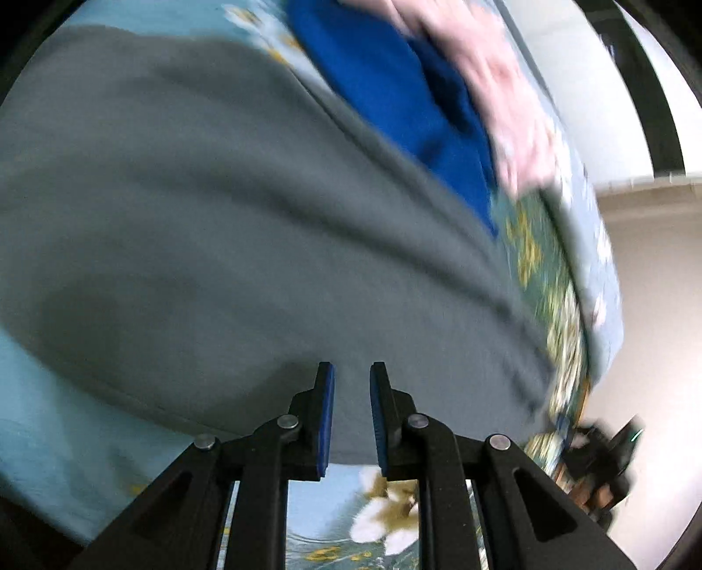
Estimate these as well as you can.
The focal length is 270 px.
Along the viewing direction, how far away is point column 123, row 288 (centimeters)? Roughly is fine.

9 centimeters

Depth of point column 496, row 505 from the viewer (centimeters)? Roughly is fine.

4 centimeters

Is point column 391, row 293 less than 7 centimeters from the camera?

nope

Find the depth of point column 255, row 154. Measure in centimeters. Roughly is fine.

12 centimeters

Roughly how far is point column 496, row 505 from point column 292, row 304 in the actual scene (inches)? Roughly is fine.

5 inches

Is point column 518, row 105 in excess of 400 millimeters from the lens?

nope

